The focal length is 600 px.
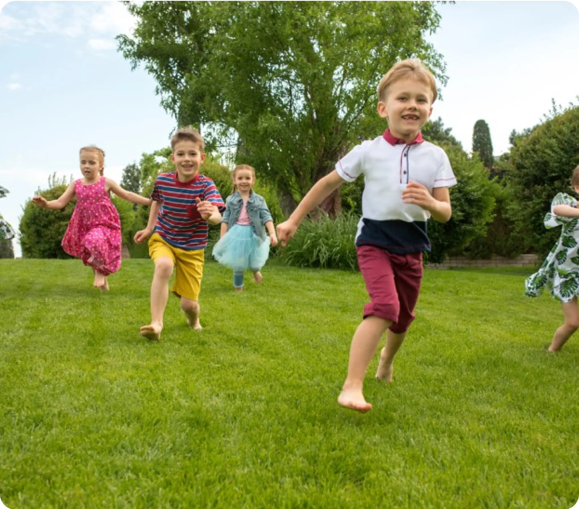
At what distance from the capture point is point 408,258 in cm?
328

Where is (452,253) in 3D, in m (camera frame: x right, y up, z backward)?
(4.89, 0.03, -18.06)

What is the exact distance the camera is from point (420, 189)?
296 centimetres

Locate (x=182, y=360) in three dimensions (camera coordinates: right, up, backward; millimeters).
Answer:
(-721, -712, -4035)

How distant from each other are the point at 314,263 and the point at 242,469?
406 inches

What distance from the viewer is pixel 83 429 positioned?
270 cm

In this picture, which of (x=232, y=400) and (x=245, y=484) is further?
(x=232, y=400)

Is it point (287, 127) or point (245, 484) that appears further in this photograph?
point (287, 127)

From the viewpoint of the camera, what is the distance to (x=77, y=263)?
12.0 metres

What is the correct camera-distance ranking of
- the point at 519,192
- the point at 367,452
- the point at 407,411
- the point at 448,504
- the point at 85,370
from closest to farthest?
1. the point at 448,504
2. the point at 367,452
3. the point at 407,411
4. the point at 85,370
5. the point at 519,192

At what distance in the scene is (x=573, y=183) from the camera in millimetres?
5094

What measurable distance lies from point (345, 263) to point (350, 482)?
10.1m

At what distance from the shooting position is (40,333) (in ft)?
16.1

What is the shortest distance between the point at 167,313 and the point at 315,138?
9907 mm

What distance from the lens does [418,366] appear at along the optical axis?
415 centimetres

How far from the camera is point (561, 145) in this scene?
1362 centimetres

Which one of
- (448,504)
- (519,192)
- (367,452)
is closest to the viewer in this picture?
(448,504)

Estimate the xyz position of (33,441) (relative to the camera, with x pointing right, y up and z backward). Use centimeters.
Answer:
(-108, -79, -254)

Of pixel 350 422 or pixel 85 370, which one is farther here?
pixel 85 370

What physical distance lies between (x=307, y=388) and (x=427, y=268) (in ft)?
36.9

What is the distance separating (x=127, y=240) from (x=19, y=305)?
14.8 m

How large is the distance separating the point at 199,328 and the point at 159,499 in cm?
320

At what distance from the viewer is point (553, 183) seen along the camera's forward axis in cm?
1380
